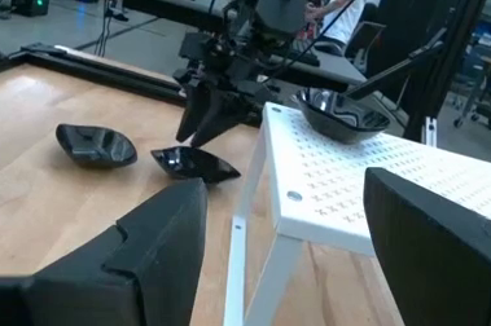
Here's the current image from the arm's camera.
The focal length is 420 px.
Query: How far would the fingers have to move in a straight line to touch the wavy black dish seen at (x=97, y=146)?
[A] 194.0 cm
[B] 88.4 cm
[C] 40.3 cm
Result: [C]
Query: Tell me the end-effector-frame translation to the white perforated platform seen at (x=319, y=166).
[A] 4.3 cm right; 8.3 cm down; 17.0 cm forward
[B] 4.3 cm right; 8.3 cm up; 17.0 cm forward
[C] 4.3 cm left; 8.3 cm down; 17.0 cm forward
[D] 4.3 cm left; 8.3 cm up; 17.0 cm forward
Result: [A]
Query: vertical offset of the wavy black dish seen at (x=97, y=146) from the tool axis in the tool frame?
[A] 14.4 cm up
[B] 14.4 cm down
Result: [B]
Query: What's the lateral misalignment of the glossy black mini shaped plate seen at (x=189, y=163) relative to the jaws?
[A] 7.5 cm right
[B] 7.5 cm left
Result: [B]
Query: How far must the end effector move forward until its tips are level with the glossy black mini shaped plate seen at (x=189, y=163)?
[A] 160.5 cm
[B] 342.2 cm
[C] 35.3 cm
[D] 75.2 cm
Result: [C]
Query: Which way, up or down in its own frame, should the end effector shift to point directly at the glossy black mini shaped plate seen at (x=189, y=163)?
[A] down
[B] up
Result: [A]
